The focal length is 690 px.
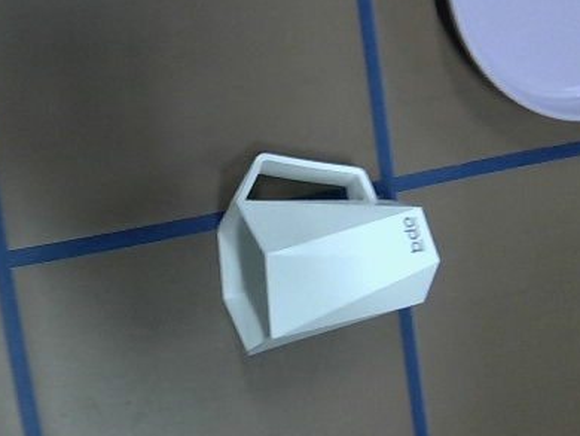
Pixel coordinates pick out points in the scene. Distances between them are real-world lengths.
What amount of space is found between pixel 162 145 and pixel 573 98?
0.278m

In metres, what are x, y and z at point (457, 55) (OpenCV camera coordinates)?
(0.109, -0.106, 0.460)

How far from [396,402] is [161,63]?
0.876 feet

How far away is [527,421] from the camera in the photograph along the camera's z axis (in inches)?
19.82

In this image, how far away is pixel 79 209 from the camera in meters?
0.386

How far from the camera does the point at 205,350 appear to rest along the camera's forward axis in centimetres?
41.9

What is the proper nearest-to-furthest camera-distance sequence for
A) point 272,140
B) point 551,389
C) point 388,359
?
point 272,140
point 388,359
point 551,389

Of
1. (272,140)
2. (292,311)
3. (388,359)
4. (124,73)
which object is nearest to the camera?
(292,311)

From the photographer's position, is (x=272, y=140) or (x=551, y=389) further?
(x=551, y=389)

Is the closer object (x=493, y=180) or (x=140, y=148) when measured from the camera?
(x=140, y=148)

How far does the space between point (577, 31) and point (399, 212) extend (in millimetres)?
201

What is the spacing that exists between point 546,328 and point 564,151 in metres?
0.124

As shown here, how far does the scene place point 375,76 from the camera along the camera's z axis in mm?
441

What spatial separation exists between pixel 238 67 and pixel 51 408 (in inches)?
9.00

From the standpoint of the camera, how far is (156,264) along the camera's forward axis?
0.404 meters

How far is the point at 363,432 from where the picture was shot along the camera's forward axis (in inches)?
18.11

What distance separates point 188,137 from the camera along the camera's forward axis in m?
0.404

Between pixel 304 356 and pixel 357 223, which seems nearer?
pixel 357 223

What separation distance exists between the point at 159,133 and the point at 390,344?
0.204 m

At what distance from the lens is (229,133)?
1.353 feet

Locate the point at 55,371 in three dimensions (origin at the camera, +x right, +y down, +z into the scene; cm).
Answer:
(-13.5, 8.9, 38.8)

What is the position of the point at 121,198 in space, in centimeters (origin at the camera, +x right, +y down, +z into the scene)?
(-9.8, -1.1, 39.3)

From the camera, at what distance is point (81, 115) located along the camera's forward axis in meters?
0.382
